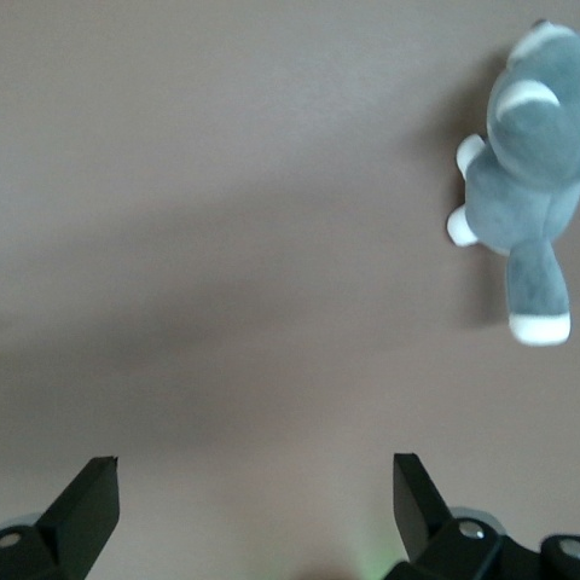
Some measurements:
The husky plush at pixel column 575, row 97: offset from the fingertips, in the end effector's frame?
22.0 cm right, 17.9 cm up and 18.8 cm forward
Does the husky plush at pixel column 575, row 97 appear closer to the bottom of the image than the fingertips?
no
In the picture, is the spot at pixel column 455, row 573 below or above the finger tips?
below
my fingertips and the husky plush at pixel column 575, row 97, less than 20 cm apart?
no
